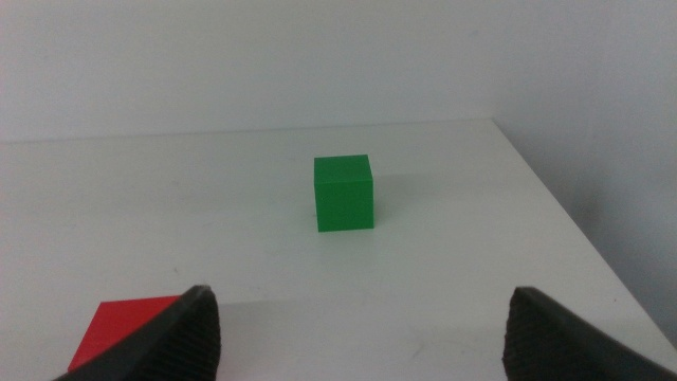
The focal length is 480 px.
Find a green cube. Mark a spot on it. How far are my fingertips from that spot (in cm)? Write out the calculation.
Where the fingertips would meet: at (361, 322), depth ≈ 11.9 cm
Green cube: at (344, 180), depth ≈ 40.3 cm
Ahead = object depth - fingertip depth = 40.3 - 11.9 = 28.4 cm
Right of the fingertips ≈ 0.3 cm
Down from the fingertips ≈ -4.3 cm
Total distance = √(ahead² + right² + down²) = √(28.4² + 0.3² + (-4.3)²) = 28.7 cm
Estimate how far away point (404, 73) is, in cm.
61.4
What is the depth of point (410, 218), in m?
0.44
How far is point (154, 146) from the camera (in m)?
0.62
